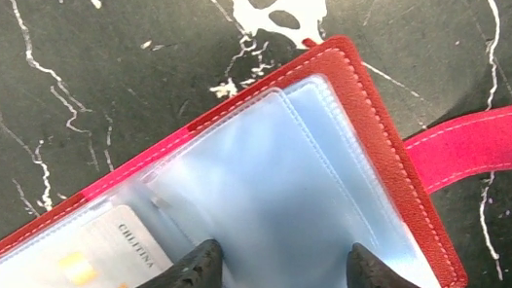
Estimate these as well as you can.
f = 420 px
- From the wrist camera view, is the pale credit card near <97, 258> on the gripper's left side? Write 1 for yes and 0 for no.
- 1
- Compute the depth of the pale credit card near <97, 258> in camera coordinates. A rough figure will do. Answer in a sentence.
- It's roughly 14 cm from the lens.
